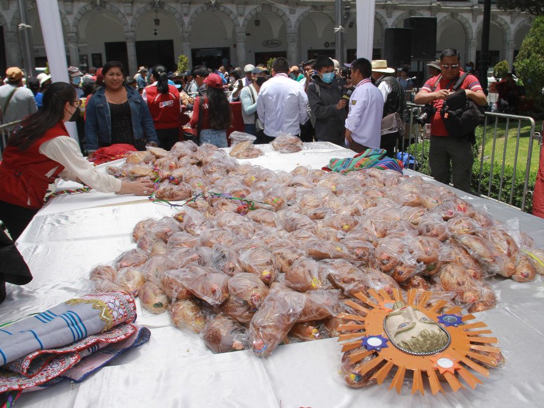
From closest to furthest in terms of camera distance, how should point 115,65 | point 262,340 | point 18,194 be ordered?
point 262,340 < point 18,194 < point 115,65

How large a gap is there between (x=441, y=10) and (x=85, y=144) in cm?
3084

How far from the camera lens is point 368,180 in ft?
12.5

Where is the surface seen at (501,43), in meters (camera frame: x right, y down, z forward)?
(16.70, -11.71, 33.97)

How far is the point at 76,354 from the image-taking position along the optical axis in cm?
181

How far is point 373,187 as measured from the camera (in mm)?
3585

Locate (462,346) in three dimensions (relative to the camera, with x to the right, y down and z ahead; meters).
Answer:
(0.72, 0.54, 1.76)

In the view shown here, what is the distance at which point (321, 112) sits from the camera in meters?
6.63

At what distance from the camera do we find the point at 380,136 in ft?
19.5

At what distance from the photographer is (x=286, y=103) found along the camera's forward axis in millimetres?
6462

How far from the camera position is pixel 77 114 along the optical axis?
758cm

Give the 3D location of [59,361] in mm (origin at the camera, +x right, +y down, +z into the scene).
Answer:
(-794, 591, 1778)

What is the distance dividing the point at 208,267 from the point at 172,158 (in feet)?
9.02

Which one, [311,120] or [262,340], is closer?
[262,340]

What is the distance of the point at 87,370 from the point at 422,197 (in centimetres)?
236

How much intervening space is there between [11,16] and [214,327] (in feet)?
89.4

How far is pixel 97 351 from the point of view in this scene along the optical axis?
75.3 inches

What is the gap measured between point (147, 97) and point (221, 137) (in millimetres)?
1281

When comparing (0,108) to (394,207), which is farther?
(0,108)

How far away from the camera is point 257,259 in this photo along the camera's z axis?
2316 millimetres

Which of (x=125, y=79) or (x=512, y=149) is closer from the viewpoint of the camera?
(x=125, y=79)

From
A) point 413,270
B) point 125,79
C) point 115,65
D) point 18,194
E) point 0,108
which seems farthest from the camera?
point 0,108

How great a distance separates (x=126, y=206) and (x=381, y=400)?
282 cm
